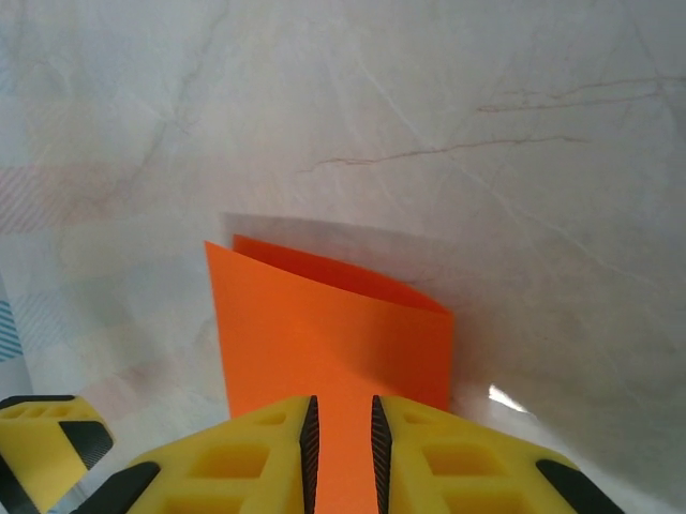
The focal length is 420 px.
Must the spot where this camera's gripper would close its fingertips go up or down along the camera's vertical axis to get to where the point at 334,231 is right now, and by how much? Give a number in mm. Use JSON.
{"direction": "up", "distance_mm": 42}

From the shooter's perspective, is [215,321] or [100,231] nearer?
[215,321]

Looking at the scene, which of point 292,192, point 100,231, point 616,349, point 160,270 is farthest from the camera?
point 100,231

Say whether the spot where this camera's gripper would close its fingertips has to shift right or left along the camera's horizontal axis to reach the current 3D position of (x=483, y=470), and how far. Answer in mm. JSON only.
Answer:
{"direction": "right", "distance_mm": 22}

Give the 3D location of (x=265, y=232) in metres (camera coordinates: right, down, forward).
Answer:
(-0.024, -0.008, 0.138)

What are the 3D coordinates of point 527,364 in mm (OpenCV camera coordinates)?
(40, 22, 88)

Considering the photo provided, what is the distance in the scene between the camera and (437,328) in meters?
0.098

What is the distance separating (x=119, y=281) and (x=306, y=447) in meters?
0.202

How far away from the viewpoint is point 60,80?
0.227m

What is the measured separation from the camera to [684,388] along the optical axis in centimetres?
7.1

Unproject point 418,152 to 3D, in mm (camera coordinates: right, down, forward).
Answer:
(18, -24, 94)

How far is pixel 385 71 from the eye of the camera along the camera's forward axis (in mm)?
94

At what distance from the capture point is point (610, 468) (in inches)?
3.24

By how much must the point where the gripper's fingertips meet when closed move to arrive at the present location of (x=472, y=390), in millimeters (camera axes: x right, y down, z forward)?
(30, -4, 6)

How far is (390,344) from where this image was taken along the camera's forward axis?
0.340ft

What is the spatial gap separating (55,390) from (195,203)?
0.424 metres

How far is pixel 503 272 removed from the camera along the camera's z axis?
0.087 metres

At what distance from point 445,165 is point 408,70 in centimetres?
2.2

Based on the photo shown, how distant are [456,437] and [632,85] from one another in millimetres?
63

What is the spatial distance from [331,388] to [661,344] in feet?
0.268

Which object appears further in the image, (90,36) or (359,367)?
(90,36)

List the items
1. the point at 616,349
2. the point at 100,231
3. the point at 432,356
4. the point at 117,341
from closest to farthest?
the point at 616,349, the point at 432,356, the point at 100,231, the point at 117,341

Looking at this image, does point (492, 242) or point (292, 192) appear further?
point (292, 192)

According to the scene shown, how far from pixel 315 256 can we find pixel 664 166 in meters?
0.083

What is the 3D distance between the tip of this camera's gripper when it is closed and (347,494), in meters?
0.059

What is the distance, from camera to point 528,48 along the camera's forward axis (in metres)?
0.074

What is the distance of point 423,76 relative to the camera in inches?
3.48
